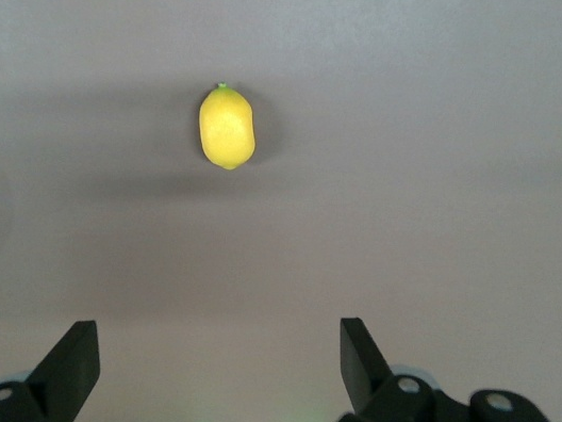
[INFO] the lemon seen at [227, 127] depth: 42 centimeters
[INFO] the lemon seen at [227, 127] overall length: 9 centimeters
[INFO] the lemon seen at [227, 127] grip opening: 5 centimeters
